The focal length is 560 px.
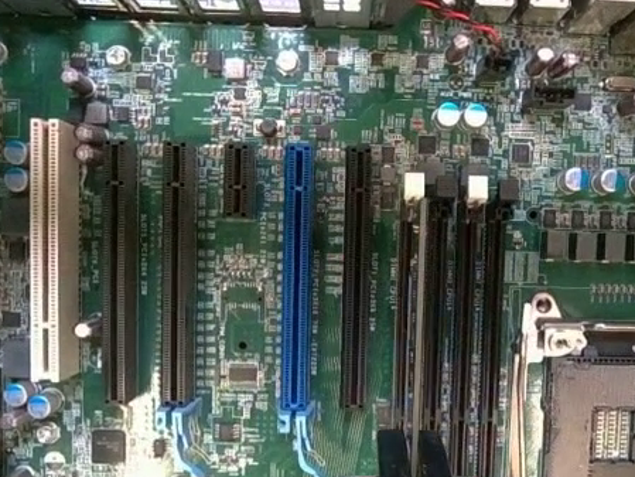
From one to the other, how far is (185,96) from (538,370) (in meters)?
0.158

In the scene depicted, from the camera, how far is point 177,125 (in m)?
0.203

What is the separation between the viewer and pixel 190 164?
7.59 inches

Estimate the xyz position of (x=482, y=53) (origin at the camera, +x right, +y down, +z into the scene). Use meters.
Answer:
(0.058, -0.065, 0.196)

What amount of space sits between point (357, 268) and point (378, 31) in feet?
0.274

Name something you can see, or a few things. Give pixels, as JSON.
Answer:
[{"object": "ram", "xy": [420, 358]}]

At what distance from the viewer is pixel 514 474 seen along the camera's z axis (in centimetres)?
19.1

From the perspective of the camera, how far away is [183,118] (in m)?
0.203

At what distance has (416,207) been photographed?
0.189 m

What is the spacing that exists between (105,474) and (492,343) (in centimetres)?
14.7

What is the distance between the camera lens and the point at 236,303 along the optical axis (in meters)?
0.200

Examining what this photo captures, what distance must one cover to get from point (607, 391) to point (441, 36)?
0.461 feet

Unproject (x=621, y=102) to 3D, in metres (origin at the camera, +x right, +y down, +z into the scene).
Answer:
(0.108, -0.048, 0.192)

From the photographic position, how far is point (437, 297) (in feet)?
0.634

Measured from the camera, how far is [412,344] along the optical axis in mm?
195
